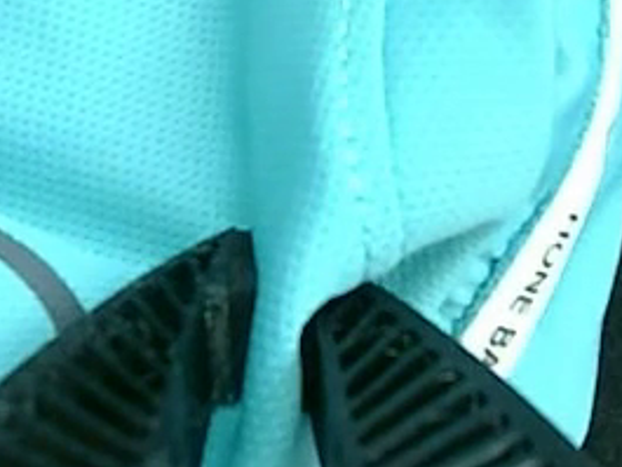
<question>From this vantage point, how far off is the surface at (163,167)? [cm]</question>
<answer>The depth is 13.9 centimeters.</answer>
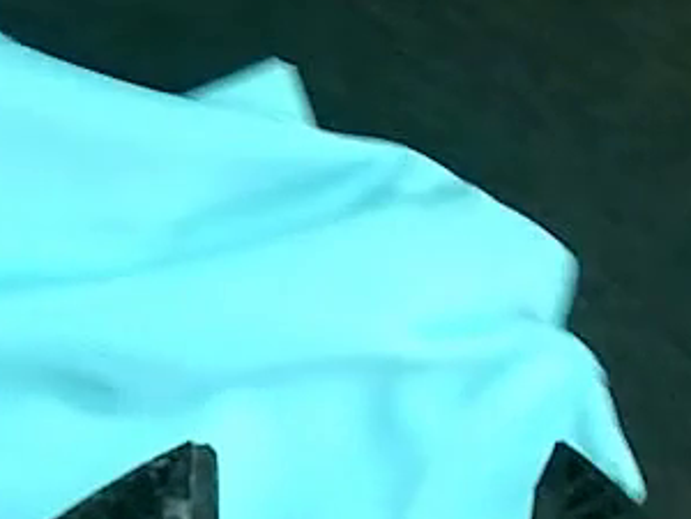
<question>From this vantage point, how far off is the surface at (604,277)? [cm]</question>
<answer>The depth is 21.1 centimeters.</answer>
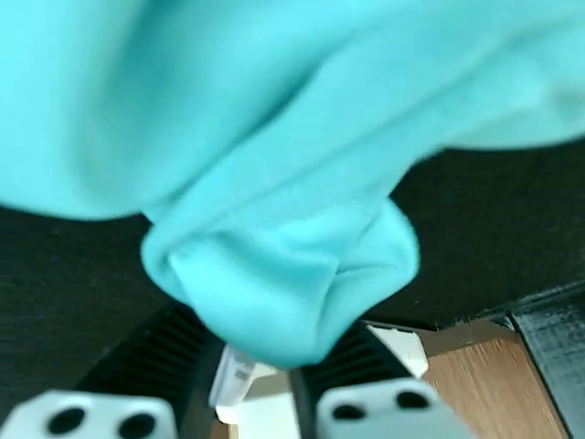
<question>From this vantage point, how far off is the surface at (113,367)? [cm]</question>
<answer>The depth is 8.3 centimeters.</answer>
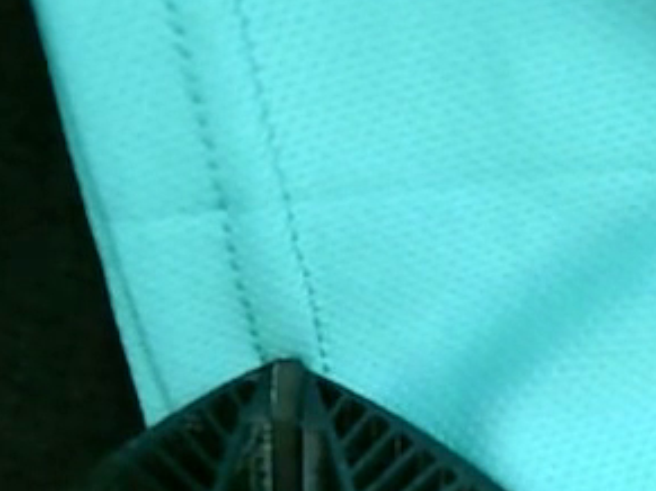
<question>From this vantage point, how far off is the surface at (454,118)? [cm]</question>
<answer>The depth is 14.2 centimeters.</answer>
